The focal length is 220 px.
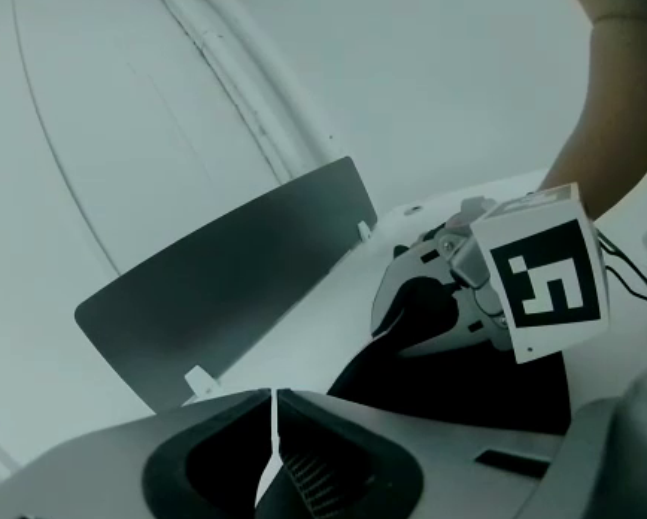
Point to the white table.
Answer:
(51,194)

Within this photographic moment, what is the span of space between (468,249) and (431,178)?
658 millimetres

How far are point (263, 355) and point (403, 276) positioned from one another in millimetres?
313

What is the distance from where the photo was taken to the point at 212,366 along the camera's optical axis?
34.6cm

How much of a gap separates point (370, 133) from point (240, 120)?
1.372 feet

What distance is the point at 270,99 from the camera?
67.8 centimetres

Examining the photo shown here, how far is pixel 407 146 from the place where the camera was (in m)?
0.68

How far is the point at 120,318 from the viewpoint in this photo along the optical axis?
246 millimetres

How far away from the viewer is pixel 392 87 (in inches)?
24.14

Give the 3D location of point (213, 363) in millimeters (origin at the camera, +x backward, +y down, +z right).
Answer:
(-349, 190, -193)

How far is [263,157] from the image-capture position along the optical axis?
0.68 m

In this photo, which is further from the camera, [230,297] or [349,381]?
[230,297]

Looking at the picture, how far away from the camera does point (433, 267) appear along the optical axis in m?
0.18

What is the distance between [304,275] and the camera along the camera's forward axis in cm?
52.3

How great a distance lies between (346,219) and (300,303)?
0.28m

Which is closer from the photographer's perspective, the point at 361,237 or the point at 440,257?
the point at 440,257

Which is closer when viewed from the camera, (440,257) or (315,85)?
(440,257)

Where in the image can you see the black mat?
[467, 388]

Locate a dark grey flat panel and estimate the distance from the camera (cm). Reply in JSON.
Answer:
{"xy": [230, 284], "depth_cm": 39.3}

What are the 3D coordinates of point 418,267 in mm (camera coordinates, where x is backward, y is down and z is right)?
(-185, 6, 78)
